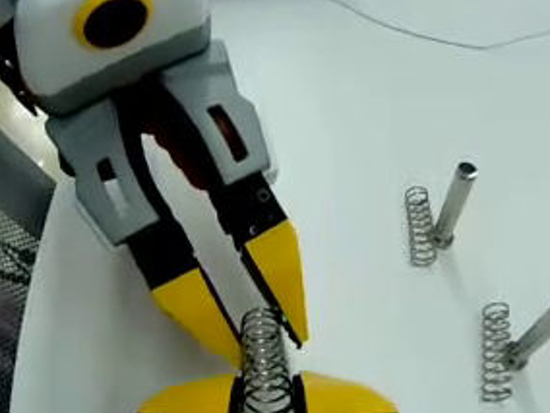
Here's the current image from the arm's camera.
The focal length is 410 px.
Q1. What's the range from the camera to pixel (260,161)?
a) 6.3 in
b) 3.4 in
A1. a) 6.3 in

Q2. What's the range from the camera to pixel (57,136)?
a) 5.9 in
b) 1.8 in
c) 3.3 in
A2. a) 5.9 in

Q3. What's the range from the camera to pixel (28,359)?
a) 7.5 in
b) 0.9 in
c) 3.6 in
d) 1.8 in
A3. a) 7.5 in

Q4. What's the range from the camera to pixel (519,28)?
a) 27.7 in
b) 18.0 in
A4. b) 18.0 in

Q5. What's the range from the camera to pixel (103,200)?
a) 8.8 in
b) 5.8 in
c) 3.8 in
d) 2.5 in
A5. b) 5.8 in

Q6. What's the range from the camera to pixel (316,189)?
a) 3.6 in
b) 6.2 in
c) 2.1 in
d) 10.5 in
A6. d) 10.5 in

